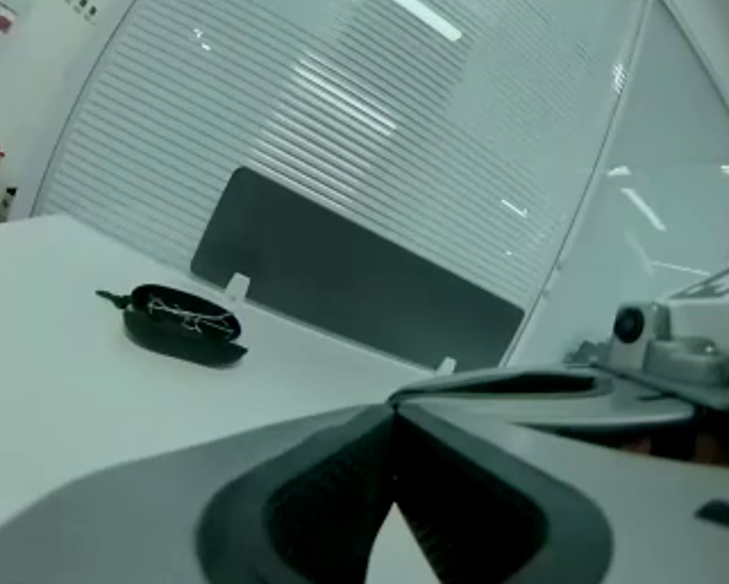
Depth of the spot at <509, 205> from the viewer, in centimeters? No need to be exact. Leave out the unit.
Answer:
80
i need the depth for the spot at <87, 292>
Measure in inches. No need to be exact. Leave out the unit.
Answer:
15
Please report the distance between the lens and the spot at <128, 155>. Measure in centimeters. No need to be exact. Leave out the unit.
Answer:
55
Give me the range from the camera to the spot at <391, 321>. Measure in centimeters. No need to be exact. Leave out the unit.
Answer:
76
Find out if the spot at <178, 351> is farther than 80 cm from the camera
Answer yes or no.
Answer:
No
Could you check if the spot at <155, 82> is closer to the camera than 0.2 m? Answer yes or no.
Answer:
No
